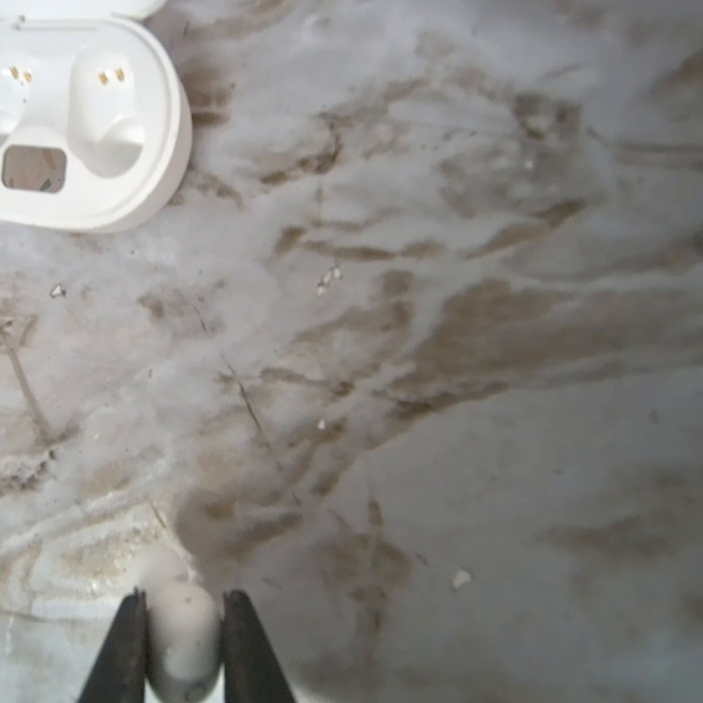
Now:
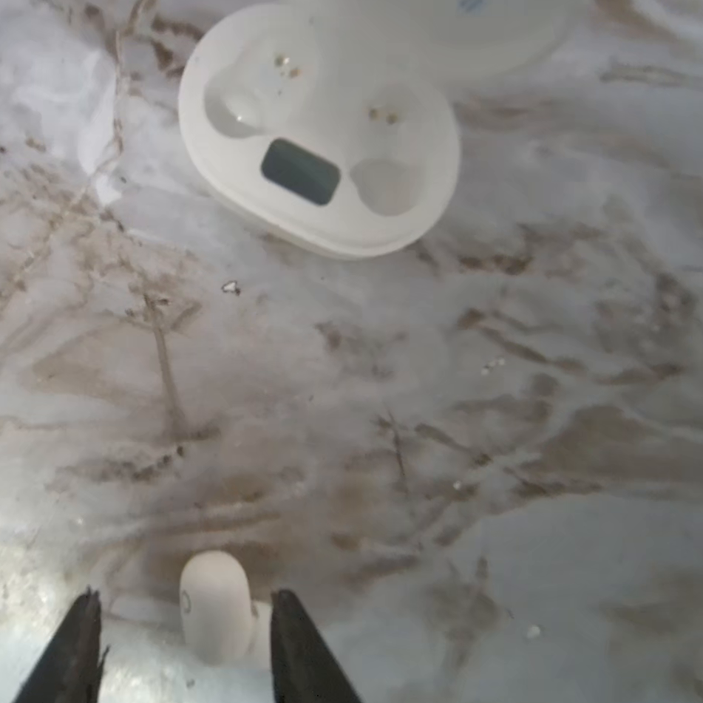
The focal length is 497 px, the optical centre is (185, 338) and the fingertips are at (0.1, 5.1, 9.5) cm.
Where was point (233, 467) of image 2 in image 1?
[98, 459]
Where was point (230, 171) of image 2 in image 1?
out of view
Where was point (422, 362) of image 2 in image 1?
[249, 302]
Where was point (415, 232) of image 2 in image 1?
[149, 181]
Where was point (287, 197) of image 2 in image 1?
[32, 197]
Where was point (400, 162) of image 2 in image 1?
[131, 116]
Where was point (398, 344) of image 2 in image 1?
[220, 292]
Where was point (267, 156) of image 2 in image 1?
[4, 167]
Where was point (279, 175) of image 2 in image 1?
[22, 178]
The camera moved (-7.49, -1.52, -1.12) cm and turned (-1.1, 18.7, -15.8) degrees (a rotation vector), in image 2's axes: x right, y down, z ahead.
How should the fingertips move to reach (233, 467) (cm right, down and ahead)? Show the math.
Match in image 1: (98, 459)
Lens distortion: small
With the camera's turn undone = (98, 459) rotated by (1.1, -18.7, 15.8) degrees = (-118, 408)
Disparity in x = -118 - 233 = -351 px
Pixels from centre = -118 - 185 = -303 px
Depth = (focal length * move right - pixels from centre * move ahead) / disparity = (497 * (-7.49) - (-303) * (-1.12)) / (-351) = (-3722.53 - 339.36) / (-351) = -4061.89 / (-351) = 11.6 cm
Right of the camera ~ 1.1 cm
Down from the camera ~ 2.8 cm
Offset = (right, down, depth) - fingertips = (1.1, 2.8, 11.6) - (0.1, 5.1, 9.5) = (1.0, -2.3, 2.1) cm
Would closing now pinch that exact spot? no
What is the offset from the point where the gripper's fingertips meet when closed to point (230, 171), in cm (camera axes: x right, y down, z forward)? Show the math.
Match in image 1: out of view, so can't triangulate
Estimated depth ~ 10.0 cm
Right of the camera ~ 0.9 cm
Down from the camera ~ -3.1 cm
Offset = (right, down, depth) - fingertips = (0.9, -3.1, 10.0) - (0.1, 5.1, 9.5) = (0.8, -8.2, 0.5) cm
Would closing now pinch that exact spot? no
